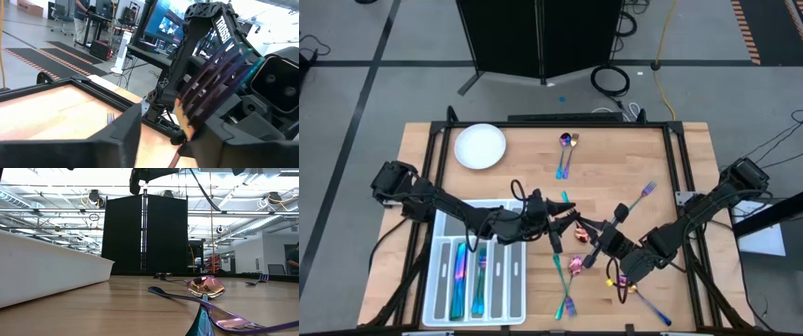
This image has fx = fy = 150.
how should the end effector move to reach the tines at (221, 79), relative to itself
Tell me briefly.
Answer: Estimate: 27 millimetres right, 31 millimetres up and 20 millimetres back.
